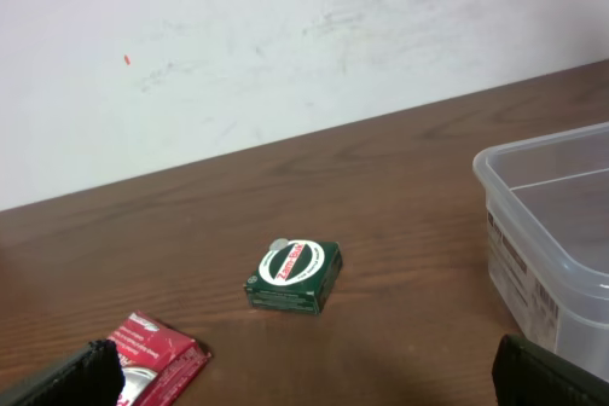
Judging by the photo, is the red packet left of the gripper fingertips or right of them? Left.
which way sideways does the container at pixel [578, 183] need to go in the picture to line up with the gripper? Left.
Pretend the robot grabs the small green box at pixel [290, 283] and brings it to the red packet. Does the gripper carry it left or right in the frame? Left.
